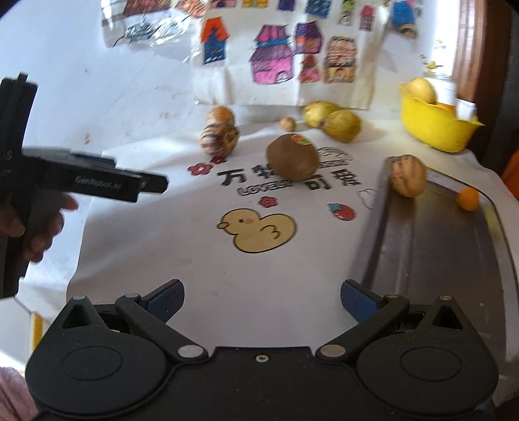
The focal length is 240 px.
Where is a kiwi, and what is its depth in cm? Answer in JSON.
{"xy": [292, 157], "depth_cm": 25.8}
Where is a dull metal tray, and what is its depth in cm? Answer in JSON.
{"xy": [422, 249], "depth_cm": 21.1}
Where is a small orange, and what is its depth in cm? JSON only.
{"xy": [467, 198], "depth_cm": 24.4}
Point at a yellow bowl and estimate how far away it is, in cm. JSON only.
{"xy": [431, 123], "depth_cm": 35.7}
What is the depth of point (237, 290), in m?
0.179
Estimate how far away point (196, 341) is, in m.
0.148
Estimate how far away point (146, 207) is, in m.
0.244
